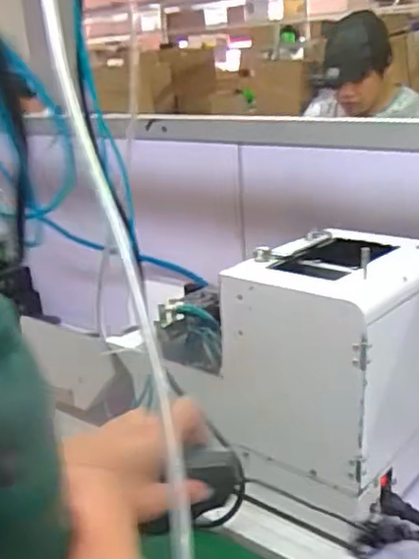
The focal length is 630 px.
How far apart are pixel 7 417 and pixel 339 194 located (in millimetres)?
740

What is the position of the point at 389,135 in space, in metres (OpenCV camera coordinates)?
(0.216, -0.172, 0.759)

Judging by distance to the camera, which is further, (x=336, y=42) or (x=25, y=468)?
(x=336, y=42)

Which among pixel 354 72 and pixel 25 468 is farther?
pixel 354 72

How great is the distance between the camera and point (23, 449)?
0.530 feet

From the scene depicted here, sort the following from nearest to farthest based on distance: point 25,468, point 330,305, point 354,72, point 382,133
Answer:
1. point 25,468
2. point 330,305
3. point 382,133
4. point 354,72

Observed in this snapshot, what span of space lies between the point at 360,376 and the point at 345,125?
36.8cm

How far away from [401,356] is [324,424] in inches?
4.36

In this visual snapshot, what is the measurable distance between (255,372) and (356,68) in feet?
5.067

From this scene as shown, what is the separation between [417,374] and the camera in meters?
0.682

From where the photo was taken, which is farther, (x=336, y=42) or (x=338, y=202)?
(x=336, y=42)

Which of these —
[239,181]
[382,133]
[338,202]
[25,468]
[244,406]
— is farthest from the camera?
[239,181]

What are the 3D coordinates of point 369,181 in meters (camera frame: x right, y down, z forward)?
(0.205, -0.125, 0.811)

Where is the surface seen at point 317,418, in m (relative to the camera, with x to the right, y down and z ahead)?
(0.107, 0.138, 0.617)

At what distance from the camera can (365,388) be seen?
22.55 inches

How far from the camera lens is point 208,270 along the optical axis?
1044 mm

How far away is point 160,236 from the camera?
107.9cm

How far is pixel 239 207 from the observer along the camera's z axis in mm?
953

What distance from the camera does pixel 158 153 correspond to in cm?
104.5

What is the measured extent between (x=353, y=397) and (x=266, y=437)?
13.9 centimetres

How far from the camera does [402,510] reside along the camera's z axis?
650 millimetres

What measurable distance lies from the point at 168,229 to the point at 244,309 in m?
0.445

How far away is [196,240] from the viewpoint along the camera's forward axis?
1040mm
